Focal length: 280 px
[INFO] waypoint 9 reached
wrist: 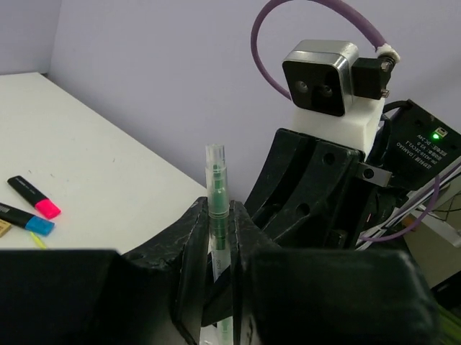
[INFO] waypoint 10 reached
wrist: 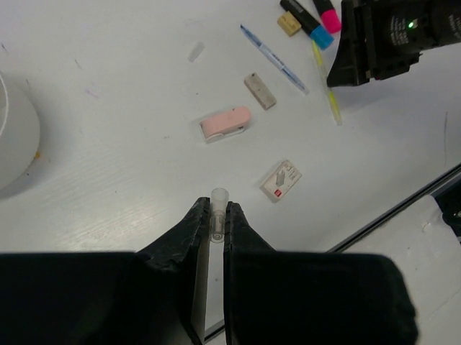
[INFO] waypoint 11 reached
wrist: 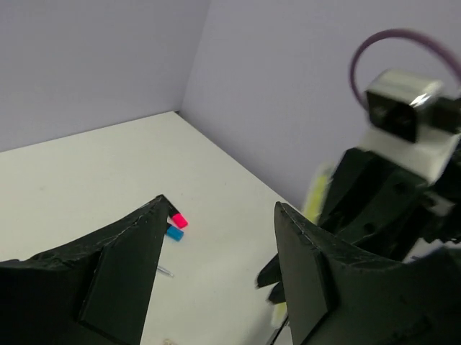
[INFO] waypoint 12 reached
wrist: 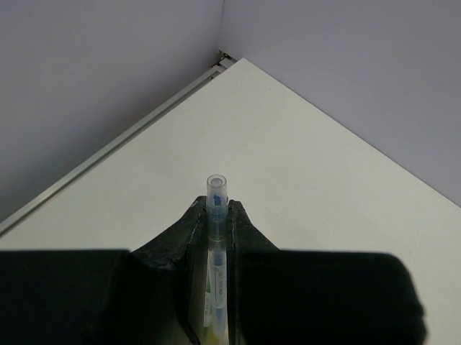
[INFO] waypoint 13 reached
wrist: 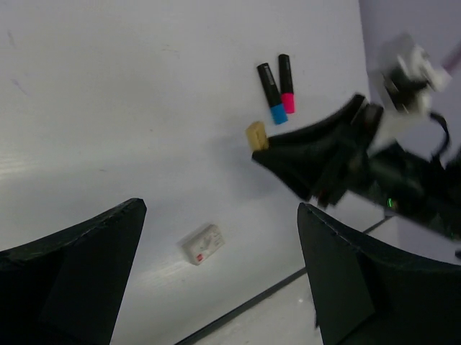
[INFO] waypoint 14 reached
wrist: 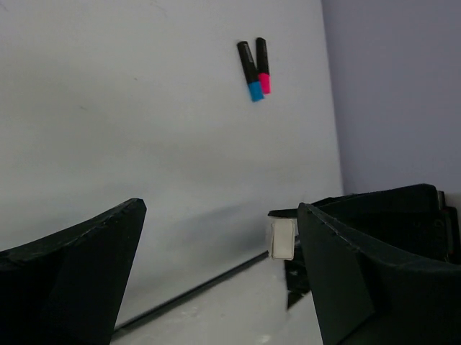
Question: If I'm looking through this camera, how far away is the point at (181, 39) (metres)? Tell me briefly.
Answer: Roughly 0.403 m from the viewpoint.

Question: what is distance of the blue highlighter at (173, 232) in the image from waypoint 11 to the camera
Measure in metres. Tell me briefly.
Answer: Roughly 0.627 m from the viewpoint.

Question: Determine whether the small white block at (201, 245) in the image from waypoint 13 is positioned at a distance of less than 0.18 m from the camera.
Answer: No.

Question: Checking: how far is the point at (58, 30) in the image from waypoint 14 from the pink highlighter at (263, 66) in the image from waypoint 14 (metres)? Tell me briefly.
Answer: It's about 0.341 m.

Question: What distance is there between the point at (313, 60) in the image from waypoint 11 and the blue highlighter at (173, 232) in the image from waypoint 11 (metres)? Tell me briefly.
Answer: Roughly 0.554 m.

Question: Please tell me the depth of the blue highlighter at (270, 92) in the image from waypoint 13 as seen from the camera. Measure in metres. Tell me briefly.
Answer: Estimated at 0.472 m.

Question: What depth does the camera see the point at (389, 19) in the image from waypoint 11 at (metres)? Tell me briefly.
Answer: About 0.608 m.

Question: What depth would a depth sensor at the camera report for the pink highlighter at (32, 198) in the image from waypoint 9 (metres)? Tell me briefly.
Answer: It's 0.482 m away.

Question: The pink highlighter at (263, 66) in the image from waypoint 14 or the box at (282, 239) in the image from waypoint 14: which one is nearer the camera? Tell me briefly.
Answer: The box is in front.

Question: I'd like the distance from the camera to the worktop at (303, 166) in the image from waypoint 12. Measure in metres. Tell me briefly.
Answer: Its depth is about 0.429 m.

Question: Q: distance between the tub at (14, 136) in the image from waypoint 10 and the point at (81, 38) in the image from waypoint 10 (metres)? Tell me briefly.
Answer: Around 0.183 m.

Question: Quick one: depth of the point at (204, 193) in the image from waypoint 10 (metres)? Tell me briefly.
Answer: Its depth is about 0.372 m.

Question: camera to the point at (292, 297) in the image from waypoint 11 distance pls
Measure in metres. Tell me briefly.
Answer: Close to 0.103 m.

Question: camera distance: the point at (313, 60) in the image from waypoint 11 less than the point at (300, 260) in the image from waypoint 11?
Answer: No.

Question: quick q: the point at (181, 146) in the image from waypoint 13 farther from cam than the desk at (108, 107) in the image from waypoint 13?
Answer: Yes.

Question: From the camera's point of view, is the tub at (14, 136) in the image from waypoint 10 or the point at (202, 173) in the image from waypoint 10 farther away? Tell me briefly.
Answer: The point at (202, 173) in the image from waypoint 10 is deeper.

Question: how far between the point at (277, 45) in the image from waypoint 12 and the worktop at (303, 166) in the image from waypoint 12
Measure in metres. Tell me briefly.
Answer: Looks like 0.208 m.

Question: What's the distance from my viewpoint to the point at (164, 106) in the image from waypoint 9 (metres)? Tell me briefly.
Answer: It's about 0.763 m away.

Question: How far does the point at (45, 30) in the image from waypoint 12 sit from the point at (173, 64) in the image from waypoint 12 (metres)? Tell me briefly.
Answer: Looks like 0.215 m.

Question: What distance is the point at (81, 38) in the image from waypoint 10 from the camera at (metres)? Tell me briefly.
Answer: 0.378 m or so.

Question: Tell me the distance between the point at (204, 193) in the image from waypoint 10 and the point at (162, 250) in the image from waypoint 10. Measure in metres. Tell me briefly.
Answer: Around 0.291 m, point to point.

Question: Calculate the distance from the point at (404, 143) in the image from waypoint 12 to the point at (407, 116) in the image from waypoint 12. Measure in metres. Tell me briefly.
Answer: My estimate is 0.050 m.

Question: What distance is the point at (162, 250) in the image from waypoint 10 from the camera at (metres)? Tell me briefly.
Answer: It's about 0.082 m away.

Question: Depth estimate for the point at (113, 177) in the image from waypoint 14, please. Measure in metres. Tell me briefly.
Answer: Roughly 0.315 m.

